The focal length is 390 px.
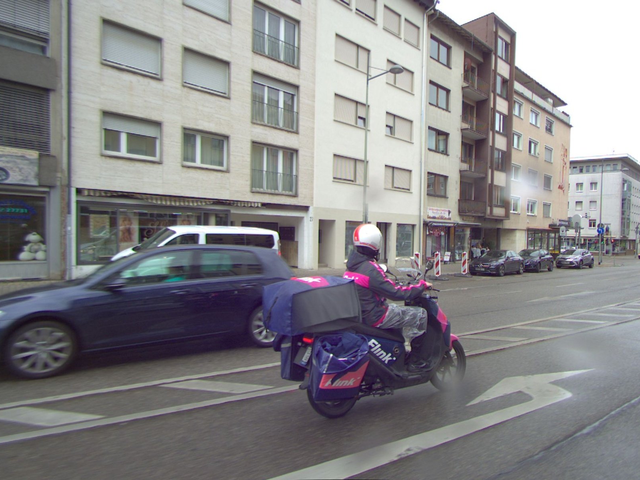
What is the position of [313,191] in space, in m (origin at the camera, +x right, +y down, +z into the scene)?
(-0.32, -2.29, 19.50)

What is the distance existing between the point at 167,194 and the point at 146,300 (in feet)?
36.2

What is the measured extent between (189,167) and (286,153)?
16.5 ft

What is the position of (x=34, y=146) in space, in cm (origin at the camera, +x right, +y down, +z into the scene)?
(-855, -269, 1247)

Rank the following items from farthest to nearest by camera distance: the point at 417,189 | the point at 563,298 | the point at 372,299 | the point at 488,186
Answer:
1. the point at 488,186
2. the point at 417,189
3. the point at 563,298
4. the point at 372,299

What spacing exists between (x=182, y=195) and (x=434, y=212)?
1719cm

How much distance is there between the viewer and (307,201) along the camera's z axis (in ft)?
63.6

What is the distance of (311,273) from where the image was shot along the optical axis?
315cm

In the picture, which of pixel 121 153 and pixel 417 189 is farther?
pixel 417 189

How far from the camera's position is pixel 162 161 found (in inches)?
587

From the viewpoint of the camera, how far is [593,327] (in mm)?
6965

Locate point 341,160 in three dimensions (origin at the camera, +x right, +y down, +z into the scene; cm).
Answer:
(115, -402, 2071)

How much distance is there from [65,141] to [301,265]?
12.8 meters

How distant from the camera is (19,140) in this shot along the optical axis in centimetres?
1287

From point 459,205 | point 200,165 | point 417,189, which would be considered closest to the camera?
point 200,165

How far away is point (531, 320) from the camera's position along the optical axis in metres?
7.44

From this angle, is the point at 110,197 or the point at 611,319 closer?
the point at 611,319

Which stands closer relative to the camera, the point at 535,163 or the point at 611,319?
the point at 611,319

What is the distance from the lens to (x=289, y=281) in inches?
125

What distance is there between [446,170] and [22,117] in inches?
920

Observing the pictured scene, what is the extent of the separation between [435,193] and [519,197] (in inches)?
547

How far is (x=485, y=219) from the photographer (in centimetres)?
3148

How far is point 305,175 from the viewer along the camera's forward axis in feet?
63.3
